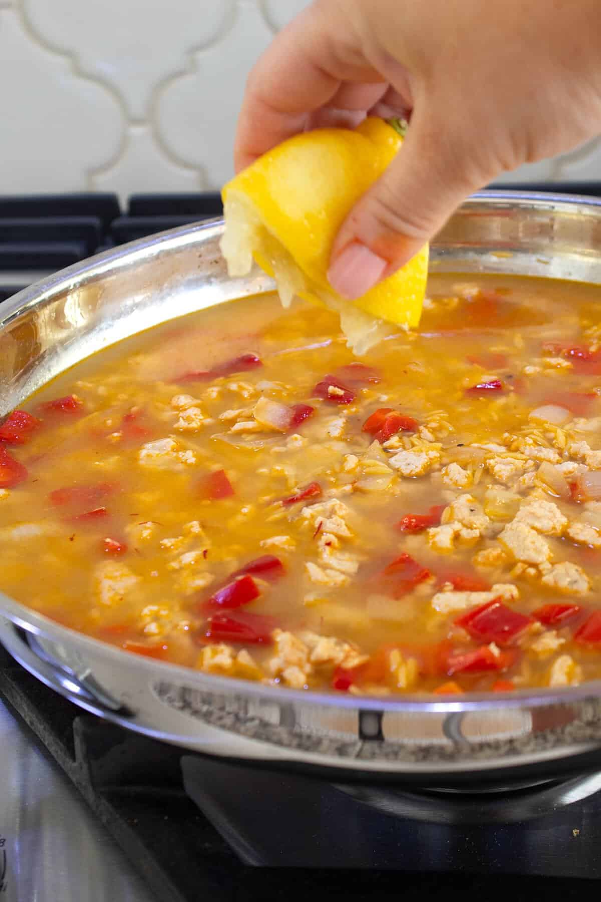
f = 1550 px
* **straight-line distance the yellow lemon peel near x=311, y=223 to the ground chicken piece near x=472, y=598 (millimetres):** 119
* **the ground chicken piece near x=472, y=598 span (millimetres):** 25
* **the yellow lemon peel breadth (millimetres):** 64
